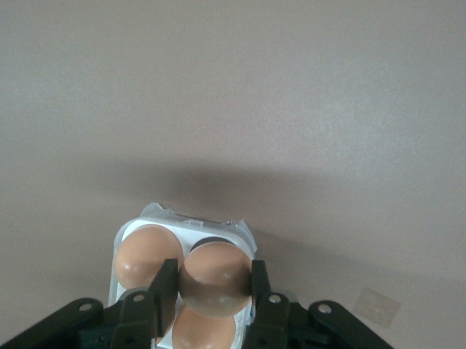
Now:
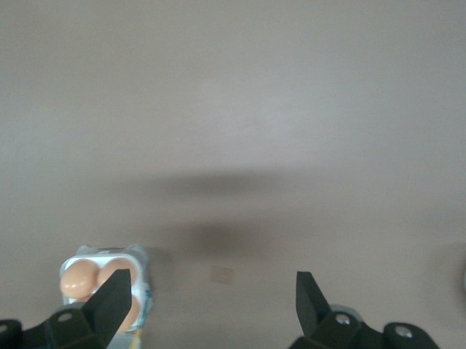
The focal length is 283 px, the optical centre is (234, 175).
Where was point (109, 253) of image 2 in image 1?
[203, 226]
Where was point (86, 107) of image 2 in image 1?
out of view
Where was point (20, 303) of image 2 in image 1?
[40, 268]
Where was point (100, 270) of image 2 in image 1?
[186, 251]
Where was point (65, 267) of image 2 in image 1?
[127, 232]
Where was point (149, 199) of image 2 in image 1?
[282, 150]
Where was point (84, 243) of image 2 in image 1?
[155, 199]
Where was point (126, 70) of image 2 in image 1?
out of view
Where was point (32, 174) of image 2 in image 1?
[100, 70]
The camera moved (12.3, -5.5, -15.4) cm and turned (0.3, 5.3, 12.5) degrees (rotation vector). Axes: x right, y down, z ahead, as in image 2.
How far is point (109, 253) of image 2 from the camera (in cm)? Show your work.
In image 1: (203, 226)
Lens distortion: small
Without the rotation = (203, 226) rotated by (-0.3, -5.3, -12.5) degrees = (189, 237)
Shift in x = 189 - 109 = 80 px
Pixels from centre = 189 - 234 = -45 px
Depth = (focal length × move right - pixels from centre × move ahead) / shift = (283 × 12.3 - (-45) × (-15.4)) / 80 = (3480.9 - 693) / 80 = 2787.9 / 80 = 34.8 cm
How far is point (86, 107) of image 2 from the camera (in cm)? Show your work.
In image 1: out of view, so can't triangulate
Depth by eye ≈ 36.2 cm
